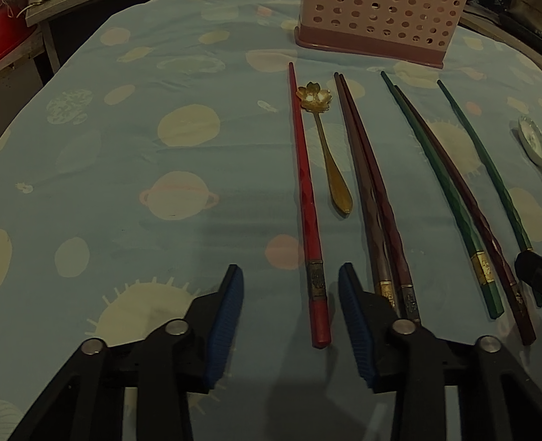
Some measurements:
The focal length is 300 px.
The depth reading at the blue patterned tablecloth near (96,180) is 16.7 cm.
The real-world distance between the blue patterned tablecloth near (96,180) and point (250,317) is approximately 13.0 cm.
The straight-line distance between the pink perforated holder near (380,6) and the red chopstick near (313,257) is 26.2 cm.
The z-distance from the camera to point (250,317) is 12.6 cm.
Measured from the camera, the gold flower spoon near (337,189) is 16.7 cm away.
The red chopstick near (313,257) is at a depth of 14.2 cm.
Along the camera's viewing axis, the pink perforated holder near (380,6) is 22.7 cm out.
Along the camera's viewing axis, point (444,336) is 11.9 cm out.
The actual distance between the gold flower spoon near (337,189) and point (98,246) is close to 13.8 cm.
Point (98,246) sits 14.2 cm from the camera.
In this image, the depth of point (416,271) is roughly 14.0 cm.
